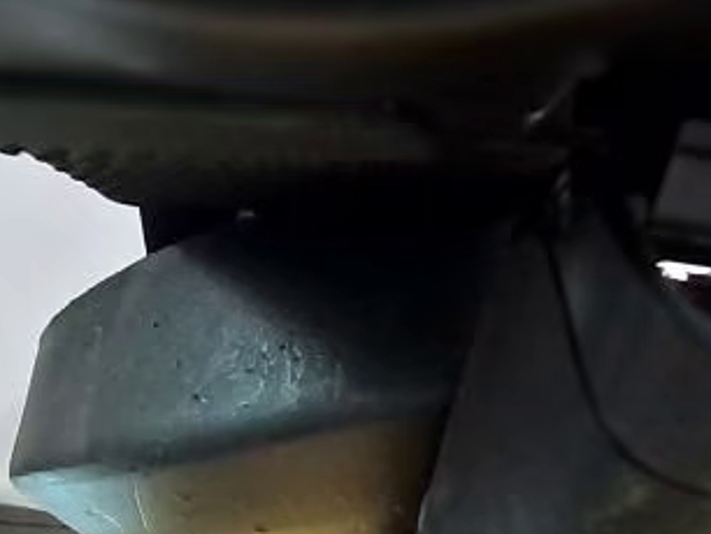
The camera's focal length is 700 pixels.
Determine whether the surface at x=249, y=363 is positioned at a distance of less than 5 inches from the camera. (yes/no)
Yes
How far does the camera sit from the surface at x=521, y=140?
2.5 inches
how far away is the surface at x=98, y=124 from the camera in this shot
2.5 inches
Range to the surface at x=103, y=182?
3.1 inches
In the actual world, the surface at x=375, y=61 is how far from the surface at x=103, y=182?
1.5 inches
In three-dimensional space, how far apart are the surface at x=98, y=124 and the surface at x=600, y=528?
2.3 inches
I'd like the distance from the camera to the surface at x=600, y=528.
2.4 inches
